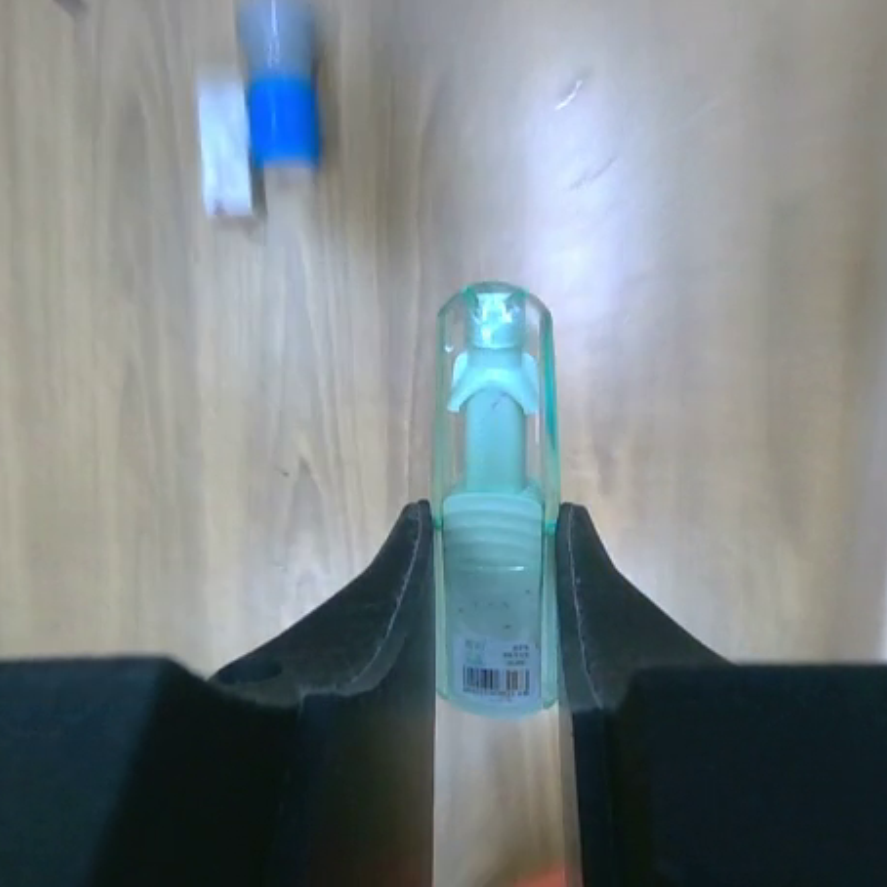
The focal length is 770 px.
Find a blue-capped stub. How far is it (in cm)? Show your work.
Position in the image: (284, 124)
Endpoints: (280, 78), (286, 161)
Size in the image = √((286 − 280)² + (161 − 78)²) = 83 px
Physical size ≈ 3.3 cm
Depth = focal length × physical size / size in the image = 770 × 3.3 / 83 = 30.6 cm
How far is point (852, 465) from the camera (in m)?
0.330
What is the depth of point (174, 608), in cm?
32.7
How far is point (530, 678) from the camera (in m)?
0.134
